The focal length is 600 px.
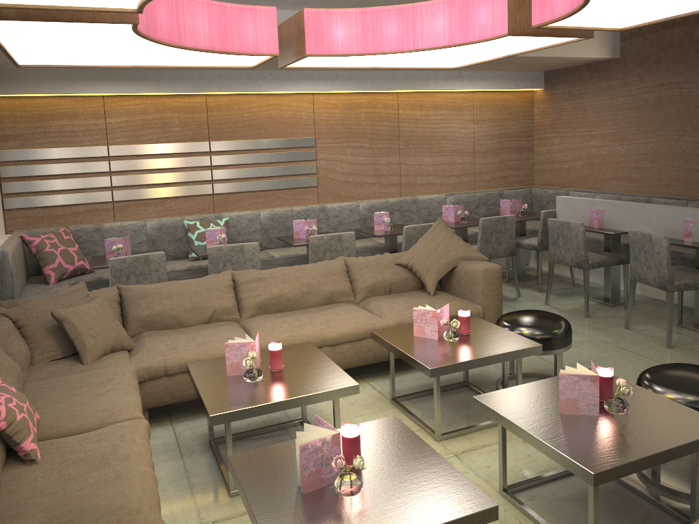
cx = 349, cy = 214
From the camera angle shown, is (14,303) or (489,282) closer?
(14,303)

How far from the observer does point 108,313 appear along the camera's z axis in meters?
3.34

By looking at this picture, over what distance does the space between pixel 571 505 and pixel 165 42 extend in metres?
2.46

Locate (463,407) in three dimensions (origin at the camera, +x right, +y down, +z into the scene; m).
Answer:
(0.63, 1.06, 3.31)

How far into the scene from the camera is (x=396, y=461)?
6.61 ft

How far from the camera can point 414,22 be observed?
2.90 m

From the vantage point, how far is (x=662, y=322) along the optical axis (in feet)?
15.1

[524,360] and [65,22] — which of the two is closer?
[65,22]

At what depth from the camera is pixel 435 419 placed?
295cm

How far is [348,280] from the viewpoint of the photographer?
4.13m

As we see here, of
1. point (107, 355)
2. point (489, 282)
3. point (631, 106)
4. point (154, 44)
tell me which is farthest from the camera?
point (631, 106)

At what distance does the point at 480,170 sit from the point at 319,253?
2991 millimetres

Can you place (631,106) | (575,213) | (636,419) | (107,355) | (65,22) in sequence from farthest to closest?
(631,106), (575,213), (107,355), (636,419), (65,22)

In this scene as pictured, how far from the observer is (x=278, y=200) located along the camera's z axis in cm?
609

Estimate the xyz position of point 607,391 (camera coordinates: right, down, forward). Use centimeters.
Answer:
(102, 70, 238)

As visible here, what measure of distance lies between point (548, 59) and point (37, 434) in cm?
528

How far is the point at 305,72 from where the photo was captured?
5879 millimetres

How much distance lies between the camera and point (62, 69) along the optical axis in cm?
505

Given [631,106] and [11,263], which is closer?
[11,263]

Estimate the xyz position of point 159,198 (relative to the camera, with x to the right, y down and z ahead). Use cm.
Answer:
(-178, -15, 564)

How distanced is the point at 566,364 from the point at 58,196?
4.34 metres

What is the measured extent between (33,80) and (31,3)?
3.74 meters

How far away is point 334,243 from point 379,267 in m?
0.66
